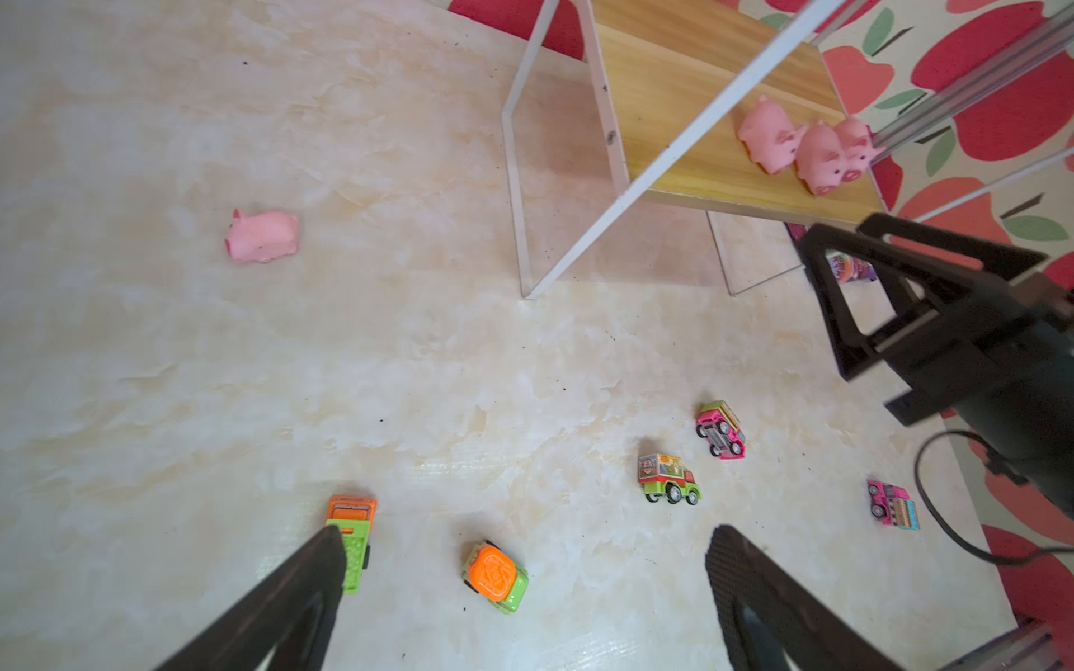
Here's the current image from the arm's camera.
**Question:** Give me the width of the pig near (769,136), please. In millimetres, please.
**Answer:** 41

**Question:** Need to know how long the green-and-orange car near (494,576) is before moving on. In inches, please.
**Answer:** 1.8

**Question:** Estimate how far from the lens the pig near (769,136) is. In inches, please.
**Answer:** 10.3

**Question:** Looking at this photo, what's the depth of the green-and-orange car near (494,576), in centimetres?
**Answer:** 24.7

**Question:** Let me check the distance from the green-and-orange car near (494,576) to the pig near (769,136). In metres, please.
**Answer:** 0.338

